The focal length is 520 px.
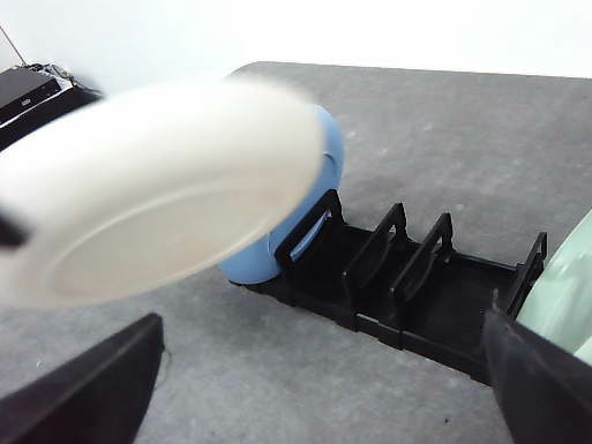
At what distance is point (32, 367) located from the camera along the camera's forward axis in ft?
2.031

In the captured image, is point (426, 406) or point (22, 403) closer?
point (22, 403)

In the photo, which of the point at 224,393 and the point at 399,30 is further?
the point at 399,30

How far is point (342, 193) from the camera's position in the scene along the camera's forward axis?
2.215ft

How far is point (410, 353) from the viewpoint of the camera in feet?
1.533

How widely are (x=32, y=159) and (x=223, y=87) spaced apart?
0.326 ft

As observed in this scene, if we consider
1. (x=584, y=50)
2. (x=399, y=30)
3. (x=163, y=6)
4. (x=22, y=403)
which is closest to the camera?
(x=22, y=403)

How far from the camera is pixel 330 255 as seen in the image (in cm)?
57.6

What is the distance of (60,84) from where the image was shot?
5.668ft

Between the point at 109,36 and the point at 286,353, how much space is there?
125.8 centimetres

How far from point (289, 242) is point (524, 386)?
1.385 ft

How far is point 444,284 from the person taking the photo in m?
0.502

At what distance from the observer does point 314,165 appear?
32.9cm

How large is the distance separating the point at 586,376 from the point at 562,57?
2.388ft

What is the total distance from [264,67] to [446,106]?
464mm

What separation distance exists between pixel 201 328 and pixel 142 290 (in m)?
0.246

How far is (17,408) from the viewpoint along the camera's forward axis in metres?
0.084

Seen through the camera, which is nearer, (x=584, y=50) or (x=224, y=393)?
(x=224, y=393)

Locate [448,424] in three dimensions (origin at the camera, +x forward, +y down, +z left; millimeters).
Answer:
(409, 158, -119)

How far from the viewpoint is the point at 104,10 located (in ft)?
4.547

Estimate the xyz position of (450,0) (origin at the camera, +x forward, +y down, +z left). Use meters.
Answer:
(0.748, -0.325, -0.227)

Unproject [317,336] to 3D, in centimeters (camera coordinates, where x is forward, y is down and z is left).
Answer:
(51.4, 11.2, -2.2)

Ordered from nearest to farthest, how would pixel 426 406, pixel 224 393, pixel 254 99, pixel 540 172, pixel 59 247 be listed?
pixel 59 247 → pixel 254 99 → pixel 426 406 → pixel 224 393 → pixel 540 172
